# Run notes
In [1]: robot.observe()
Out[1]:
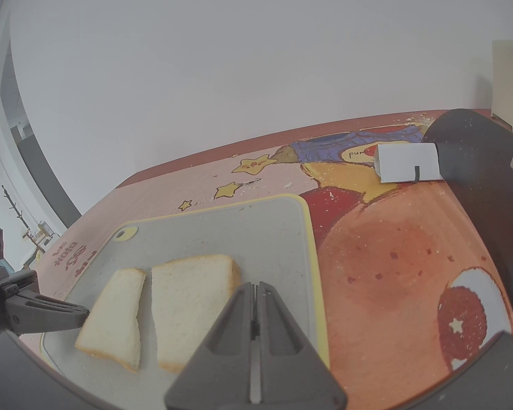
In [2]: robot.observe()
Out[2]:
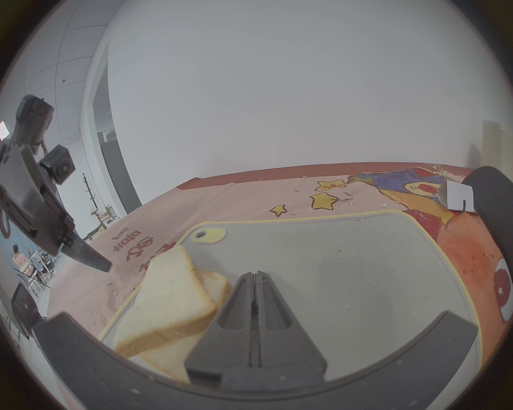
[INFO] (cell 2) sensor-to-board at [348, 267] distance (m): 0.081
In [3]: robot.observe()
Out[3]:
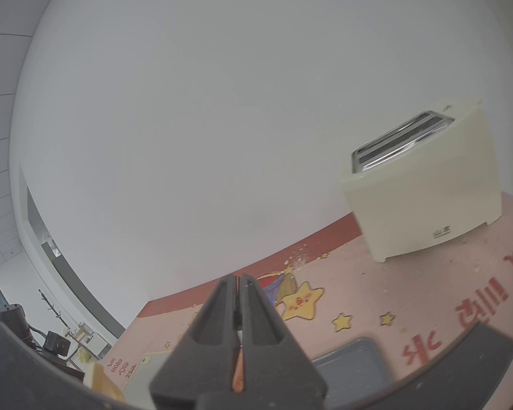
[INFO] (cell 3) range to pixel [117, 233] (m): 0.594
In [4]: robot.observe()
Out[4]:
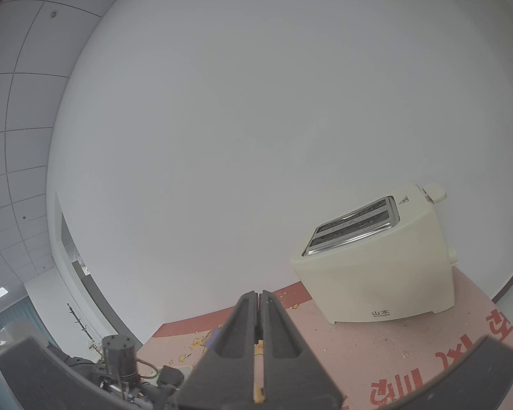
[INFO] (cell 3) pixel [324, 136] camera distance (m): 0.352
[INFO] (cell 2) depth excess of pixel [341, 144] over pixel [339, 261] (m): 0.205
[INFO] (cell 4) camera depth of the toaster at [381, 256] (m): 0.156
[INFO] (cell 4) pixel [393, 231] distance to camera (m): 0.146
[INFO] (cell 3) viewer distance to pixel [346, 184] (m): 0.217
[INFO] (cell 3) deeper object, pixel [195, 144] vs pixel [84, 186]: pixel [84, 186]
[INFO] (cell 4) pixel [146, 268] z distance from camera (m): 0.670
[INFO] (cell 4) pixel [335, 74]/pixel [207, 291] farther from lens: pixel [207, 291]
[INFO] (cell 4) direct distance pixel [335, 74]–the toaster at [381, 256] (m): 0.399
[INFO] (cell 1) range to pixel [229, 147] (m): 0.377
